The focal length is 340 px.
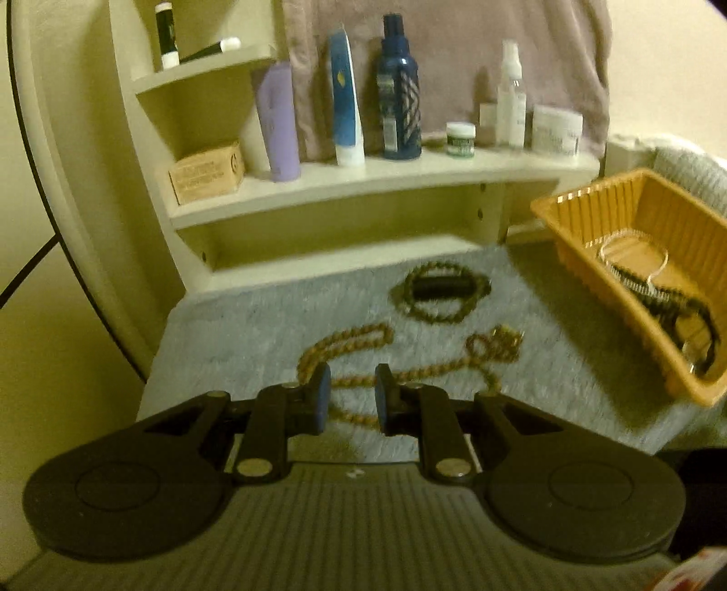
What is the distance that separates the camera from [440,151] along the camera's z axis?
34.1cm

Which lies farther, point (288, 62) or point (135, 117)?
point (288, 62)

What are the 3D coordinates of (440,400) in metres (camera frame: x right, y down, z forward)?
(0.024, 0.032, 0.089)

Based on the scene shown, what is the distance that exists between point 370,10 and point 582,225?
1.061 feet

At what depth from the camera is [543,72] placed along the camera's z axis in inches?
11.91

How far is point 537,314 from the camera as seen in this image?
26.2 centimetres

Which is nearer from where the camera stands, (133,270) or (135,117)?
(135,117)

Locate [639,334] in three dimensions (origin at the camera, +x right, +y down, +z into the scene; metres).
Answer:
(0.232, 0.038, 0.201)

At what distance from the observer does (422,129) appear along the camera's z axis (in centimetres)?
33.7

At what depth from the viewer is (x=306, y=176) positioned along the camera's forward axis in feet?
0.996

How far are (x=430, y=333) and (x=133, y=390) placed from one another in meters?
0.426

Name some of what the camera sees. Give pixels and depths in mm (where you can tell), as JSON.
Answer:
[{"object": "coiled dark bracelet", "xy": [439, 291]}, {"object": "brown bead necklace", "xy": [358, 341]}, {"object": "grey mat", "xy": [254, 318], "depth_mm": 291}]

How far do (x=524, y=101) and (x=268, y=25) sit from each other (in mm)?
276

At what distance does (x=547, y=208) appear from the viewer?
0.308 metres

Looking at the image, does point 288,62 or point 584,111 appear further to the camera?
point 584,111

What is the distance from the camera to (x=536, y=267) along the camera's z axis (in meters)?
0.313

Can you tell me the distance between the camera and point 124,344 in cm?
40.0

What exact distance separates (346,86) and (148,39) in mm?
197
